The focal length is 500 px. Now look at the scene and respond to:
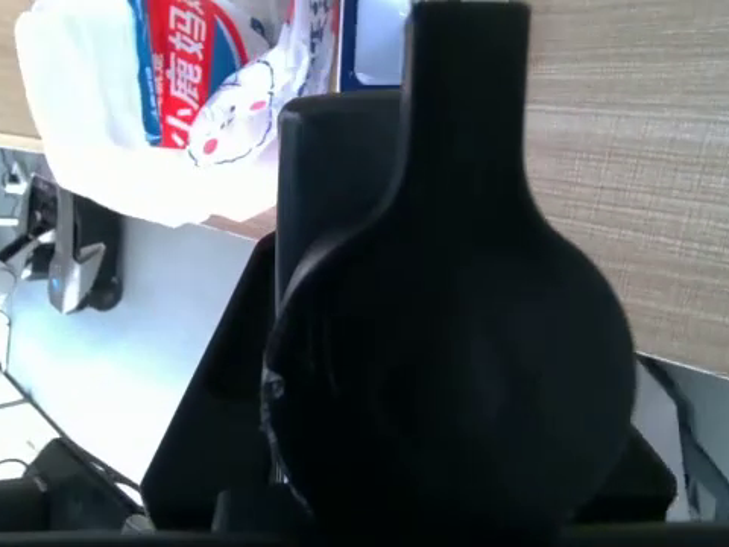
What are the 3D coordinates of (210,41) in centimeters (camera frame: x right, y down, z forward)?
(-11.9, -17.9, 37.5)

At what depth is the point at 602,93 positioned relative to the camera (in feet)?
0.995

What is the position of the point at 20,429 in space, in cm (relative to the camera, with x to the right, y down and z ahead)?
(-175.2, 79.6, 240.1)

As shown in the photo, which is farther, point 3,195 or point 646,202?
point 3,195

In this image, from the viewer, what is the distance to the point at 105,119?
18.69 inches

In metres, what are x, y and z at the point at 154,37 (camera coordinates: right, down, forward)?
(-0.151, -0.170, 0.345)

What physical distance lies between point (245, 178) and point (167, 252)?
1.471 metres

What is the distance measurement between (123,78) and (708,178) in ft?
1.640

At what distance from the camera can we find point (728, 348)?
0.273 meters

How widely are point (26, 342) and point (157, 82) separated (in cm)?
275.5

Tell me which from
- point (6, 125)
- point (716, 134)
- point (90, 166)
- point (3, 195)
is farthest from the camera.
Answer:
point (3, 195)

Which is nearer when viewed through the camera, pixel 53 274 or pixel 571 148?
pixel 571 148

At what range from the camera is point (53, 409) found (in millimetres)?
2314

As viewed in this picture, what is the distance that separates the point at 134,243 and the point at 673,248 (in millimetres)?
1909

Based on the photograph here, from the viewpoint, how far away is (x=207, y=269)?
162.5 cm

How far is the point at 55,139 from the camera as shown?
43.8 centimetres

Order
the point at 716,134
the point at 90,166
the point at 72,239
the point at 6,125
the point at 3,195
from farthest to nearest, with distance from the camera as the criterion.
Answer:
the point at 3,195, the point at 72,239, the point at 6,125, the point at 90,166, the point at 716,134

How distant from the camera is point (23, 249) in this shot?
1757 millimetres

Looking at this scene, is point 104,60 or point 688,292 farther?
point 104,60

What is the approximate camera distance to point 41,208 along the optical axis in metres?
1.848

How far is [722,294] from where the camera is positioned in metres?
0.273

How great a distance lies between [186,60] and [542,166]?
26.8cm

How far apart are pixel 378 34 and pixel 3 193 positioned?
9.178 feet
